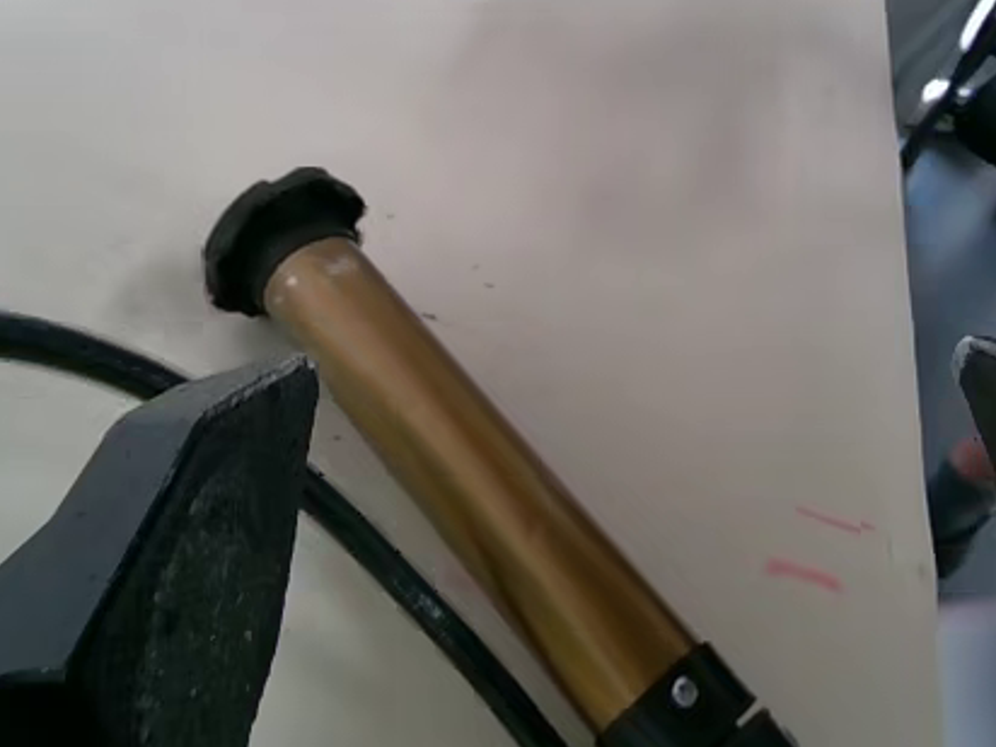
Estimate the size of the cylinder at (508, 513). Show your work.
Real size ≈ 13.1 cm
Edge pixels: (300, 248), (647, 689)
Apparent size = √((647 − 300)² + (689 − 248)²) = 561 px
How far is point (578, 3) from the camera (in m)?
0.420
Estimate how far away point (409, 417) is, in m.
0.217
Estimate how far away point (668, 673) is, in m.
0.186
